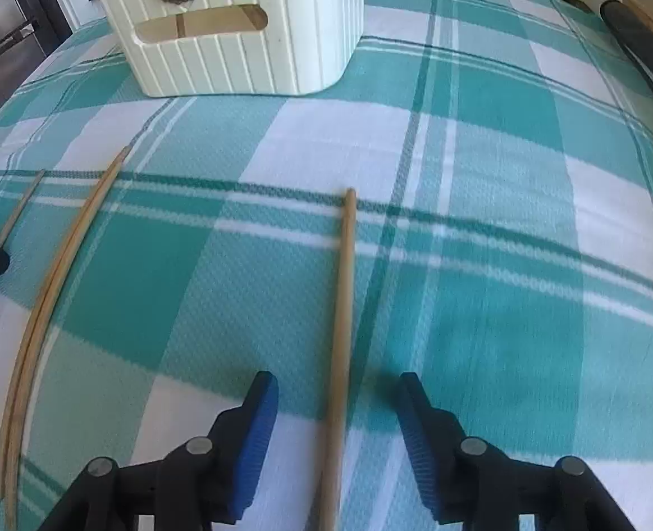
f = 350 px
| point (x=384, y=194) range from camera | 6.3 in. |
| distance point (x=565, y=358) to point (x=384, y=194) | 4.4 in. |
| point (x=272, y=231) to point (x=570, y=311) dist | 5.6 in. |
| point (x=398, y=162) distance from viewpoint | 6.6 in. |
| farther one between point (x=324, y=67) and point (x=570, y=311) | Point (x=324, y=67). |
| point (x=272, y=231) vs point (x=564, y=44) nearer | Point (x=272, y=231). |
